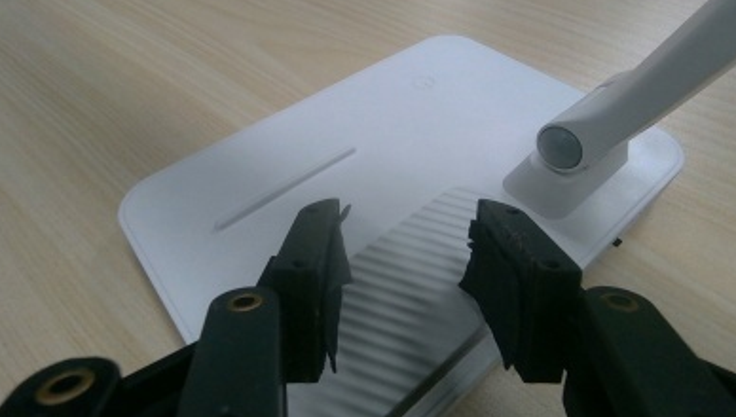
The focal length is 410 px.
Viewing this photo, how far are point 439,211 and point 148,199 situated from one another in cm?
9.8

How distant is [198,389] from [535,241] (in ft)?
0.195

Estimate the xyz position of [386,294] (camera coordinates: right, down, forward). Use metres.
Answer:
(0.005, 0.023, 0.111)

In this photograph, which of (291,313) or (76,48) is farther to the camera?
(76,48)

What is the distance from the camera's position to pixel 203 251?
126mm

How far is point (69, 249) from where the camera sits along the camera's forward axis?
145 mm

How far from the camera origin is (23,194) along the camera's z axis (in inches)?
6.34

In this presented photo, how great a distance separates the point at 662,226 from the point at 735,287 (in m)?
0.027

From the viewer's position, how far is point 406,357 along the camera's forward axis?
4.07 inches

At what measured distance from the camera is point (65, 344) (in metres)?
0.124

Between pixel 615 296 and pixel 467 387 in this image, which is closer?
pixel 615 296

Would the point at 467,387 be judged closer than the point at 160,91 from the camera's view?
Yes

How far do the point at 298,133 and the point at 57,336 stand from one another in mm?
102

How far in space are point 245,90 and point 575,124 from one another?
0.150 m

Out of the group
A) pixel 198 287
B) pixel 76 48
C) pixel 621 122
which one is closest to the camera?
pixel 621 122

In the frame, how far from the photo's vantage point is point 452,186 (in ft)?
0.448

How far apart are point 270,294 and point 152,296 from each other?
0.283 feet

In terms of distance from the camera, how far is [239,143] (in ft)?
0.515

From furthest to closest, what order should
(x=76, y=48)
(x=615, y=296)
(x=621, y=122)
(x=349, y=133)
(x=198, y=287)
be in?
(x=76, y=48) → (x=349, y=133) → (x=198, y=287) → (x=621, y=122) → (x=615, y=296)

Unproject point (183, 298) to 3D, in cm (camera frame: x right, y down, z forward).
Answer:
(-5.1, 2.5, 11.5)

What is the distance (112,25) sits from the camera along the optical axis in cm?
23.7

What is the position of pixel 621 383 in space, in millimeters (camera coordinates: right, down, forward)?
(32, 22, 51)

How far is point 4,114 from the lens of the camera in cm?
19.1
